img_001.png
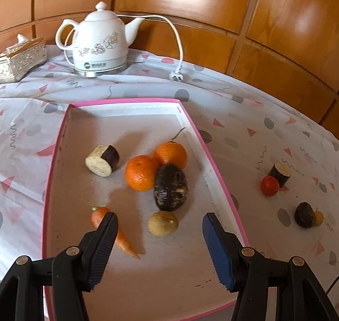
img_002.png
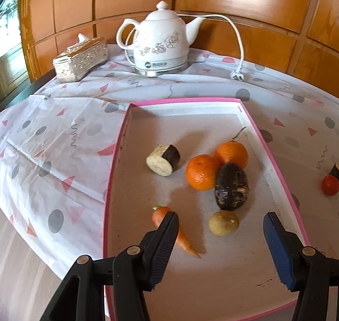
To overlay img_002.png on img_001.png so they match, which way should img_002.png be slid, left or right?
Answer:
left
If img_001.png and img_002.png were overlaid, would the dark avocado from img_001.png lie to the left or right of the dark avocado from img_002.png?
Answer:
left
